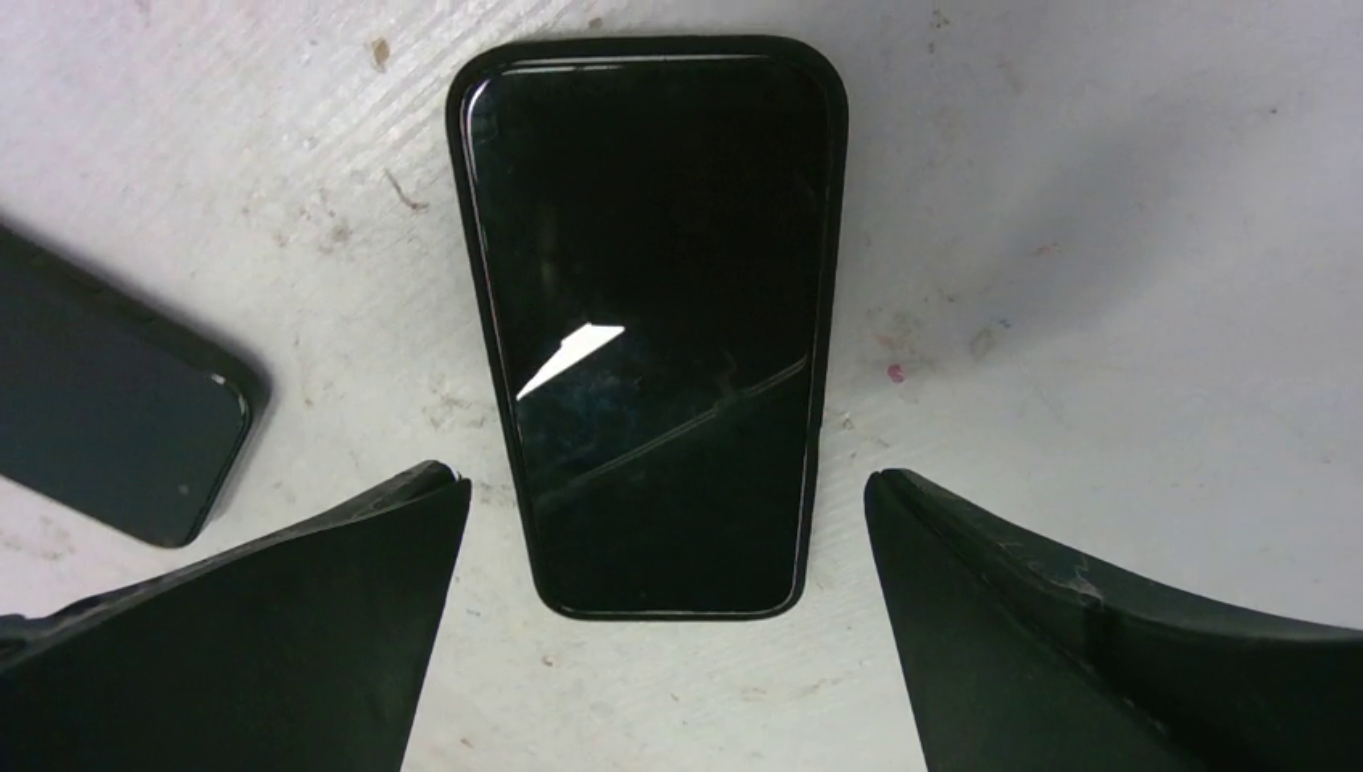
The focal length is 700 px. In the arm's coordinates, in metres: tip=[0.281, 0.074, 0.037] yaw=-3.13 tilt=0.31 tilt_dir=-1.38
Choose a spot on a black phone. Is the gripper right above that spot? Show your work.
Black phone: at (651, 322)
Going straight down, the gripper lands at: (667, 421)
Offset right in the image ≈ -0.004 m
Offset up in the image ≈ 0.026 m
Image right, in the arm's axes = (cos(yaw), sin(yaw)) = (cos(-3.13), sin(-3.13)) = (-1.000, -0.012)
Image up, in the arm's axes = (-sin(yaw), cos(yaw)) = (0.012, -1.000)
Move = offset right × image right + offset up × image up = -0.004 × (-1.000, -0.012) + 0.026 × (0.012, -1.000) = (0.004, -0.026) m
New position = tip + move = (0.281, 0.074) + (0.004, -0.026) = (0.285, 0.048) m
Length of the move = √(0.004² + (-0.026)²) = 0.026 m
Lined up (within 0.02 m)? 0.026 ≥ 0.02, so no
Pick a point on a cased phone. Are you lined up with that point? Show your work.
Cased phone: at (105, 402)
Going straight down, the gripper lands at: (667, 421)
Offset right in the image ≈ -0.141 m
Offset up in the image ≈ -0.001 m
Image right, in the arm's axes = (cos(yaw), sin(yaw)) = (cos(-3.13), sin(-3.13)) = (-1.000, -0.012)
Image up, in the arm's axes = (-sin(yaw), cos(yaw)) = (0.012, -1.000)
Move = offset right × image right + offset up × image up = -0.141 × (-1.000, -0.012) + (-0.001) × (0.012, -1.000) = (0.141, 0.003) m
New position = tip + move = (0.281, 0.074) + (0.141, 0.003) = (0.422, 0.077) m
Length of the move = √(0.141² + 0.003²) = 0.141 m
Lined up (within 0.02 m)? 0.141 ≥ 0.02, so no
